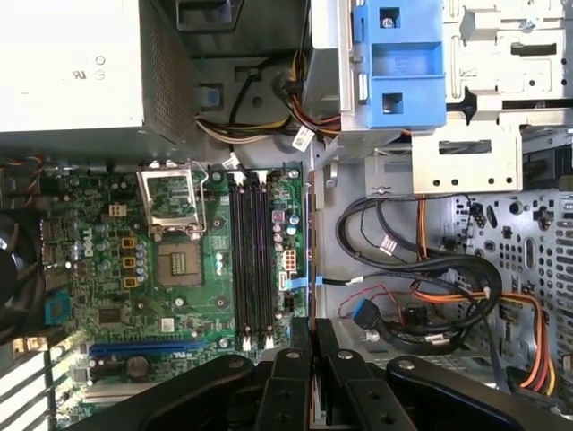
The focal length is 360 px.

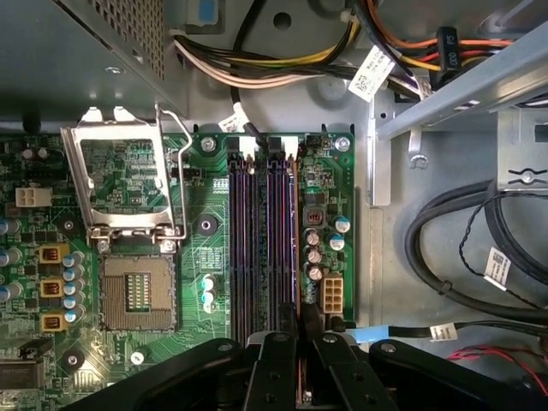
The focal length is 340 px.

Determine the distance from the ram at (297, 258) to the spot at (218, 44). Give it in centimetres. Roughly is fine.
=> 13 cm
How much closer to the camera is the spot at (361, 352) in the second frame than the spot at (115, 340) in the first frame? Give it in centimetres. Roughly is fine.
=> 22 cm
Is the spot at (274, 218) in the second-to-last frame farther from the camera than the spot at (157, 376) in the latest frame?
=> Yep
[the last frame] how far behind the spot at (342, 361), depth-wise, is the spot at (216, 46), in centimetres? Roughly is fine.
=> 9 cm
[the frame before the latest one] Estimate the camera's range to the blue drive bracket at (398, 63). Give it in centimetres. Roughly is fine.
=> 18 cm
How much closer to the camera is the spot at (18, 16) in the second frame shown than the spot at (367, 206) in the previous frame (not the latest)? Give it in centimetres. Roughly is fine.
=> 26 cm
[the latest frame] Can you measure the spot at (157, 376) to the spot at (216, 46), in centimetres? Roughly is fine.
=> 17 cm
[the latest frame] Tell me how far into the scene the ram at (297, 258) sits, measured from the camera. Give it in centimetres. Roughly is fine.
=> 18 cm
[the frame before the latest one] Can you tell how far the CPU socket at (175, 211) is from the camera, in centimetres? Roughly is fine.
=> 33 cm
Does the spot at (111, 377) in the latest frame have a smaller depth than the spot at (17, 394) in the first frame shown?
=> Yep
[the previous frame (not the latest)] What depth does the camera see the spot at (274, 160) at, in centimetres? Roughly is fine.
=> 34 cm
